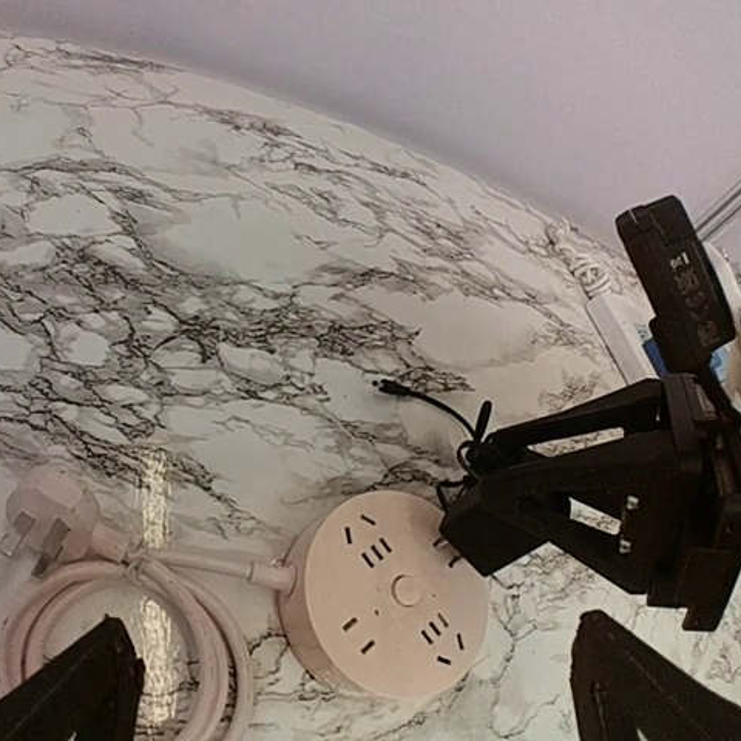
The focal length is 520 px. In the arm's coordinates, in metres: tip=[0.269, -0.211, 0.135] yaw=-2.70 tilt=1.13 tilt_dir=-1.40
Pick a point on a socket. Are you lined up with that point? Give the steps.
Socket: at (386, 613)
Spot straight below the gripper: (203, 673)
Offset right in the picture ~ 0.073 m
Offset up in the picture ~ 0.030 m
Picture right, in the arm's axes = (cos(yaw), sin(yaw)) = (cos(-2.70), sin(-2.70)) = (-0.904, -0.427)
Picture up, in the arm's axes = (-sin(yaw), cos(yaw)) = (0.427, -0.904)
Move = offset right * picture right + offset up * picture up = 0.073 * (-0.904, -0.427) + 0.030 * (0.427, -0.904) = (-0.053, -0.058) m
Target = tip + move = (0.269, -0.211) + (-0.053, -0.058) = (0.216, -0.269) m
Length of the move = sqrt((-0.053)**2 + (-0.058)**2) = 0.079 m
Lined up (within 0.02 m)? 0.079 >= 0.02, so no
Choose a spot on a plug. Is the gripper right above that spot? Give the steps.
Plug: at (53, 516)
Spot straight below the gripper: (203, 673)
Offset right in the picture ~ -0.068 m
Offset up in the picture ~ 0.045 m
Picture right, in the arm's axes = (cos(yaw), sin(yaw)) = (cos(-2.70), sin(-2.70)) = (-0.904, -0.427)
Picture up, in the arm's axes = (-sin(yaw), cos(yaw)) = (0.427, -0.904)
Move = offset right * picture right + offset up * picture up = -0.068 * (-0.904, -0.427) + 0.045 * (0.427, -0.904) = (0.081, -0.012) m
Target = tip + move = (0.269, -0.211) + (0.081, -0.012) = (0.350, -0.223) m
Length of the move = sqrt(0.081**2 + (-0.012)**2) = 0.082 m
Lined up (within 0.02 m)? 0.082 >= 0.02, so no
